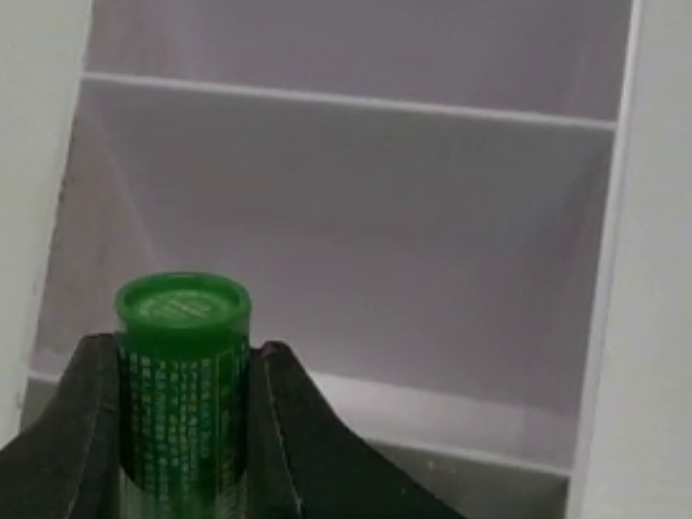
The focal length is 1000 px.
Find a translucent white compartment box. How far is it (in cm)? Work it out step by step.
Position in the image: (352, 100)
Edge pixels: (80, 93), (609, 184)
Apparent span = √((609 - 80)² + (184 - 93)²) = 537 px
Actual span ≈ 9.4 cm
Distance = focal length · actual span / apparent span = 1000 · 9.4 / 537 = 17.5 cm
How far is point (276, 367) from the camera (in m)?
0.135
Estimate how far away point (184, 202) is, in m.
0.205
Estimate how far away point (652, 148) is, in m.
0.290
